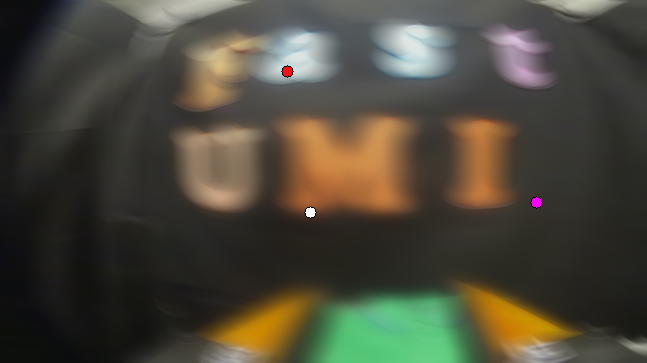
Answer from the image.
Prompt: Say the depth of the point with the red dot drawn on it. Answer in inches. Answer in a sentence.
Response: It's 31.3 in away.

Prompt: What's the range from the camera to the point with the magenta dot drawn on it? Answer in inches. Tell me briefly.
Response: About 25.9 in from the camera.

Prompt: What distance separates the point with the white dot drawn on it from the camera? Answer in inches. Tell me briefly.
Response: 32.0 in.

